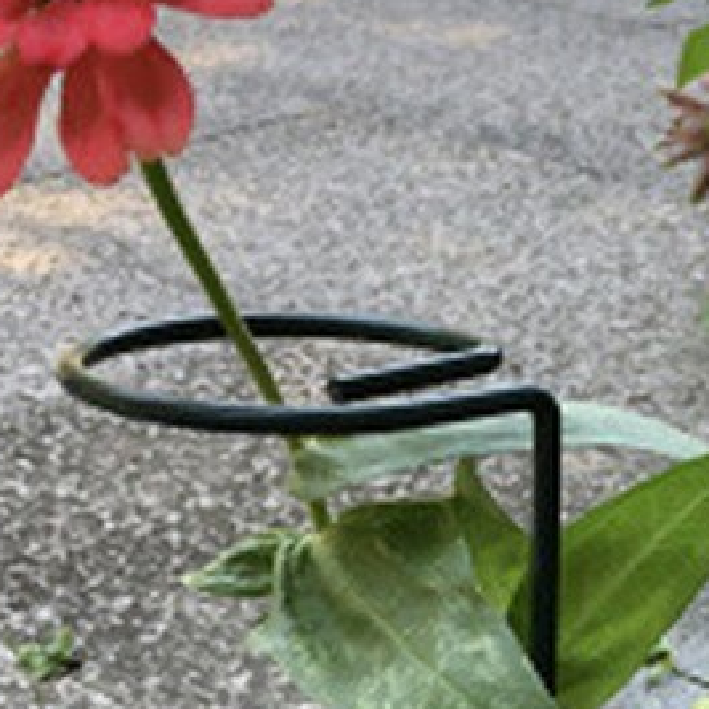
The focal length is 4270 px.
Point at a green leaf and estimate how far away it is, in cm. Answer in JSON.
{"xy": [473, 444], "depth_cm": 75.6}
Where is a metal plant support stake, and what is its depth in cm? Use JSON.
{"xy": [354, 418], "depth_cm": 72.7}
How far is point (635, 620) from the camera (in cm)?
80.5
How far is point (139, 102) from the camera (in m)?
0.698
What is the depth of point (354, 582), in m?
0.736
